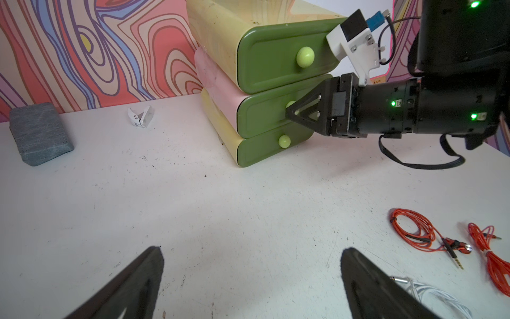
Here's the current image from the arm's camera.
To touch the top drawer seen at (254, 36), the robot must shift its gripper 0.2 cm left, 11.0 cm up and 17.0 cm forward.
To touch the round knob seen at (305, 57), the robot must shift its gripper 6.7 cm right, 9.1 cm up and 20.8 cm forward.
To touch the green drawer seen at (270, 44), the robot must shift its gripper 1.7 cm right, 10.3 cm up and 18.4 cm forward.
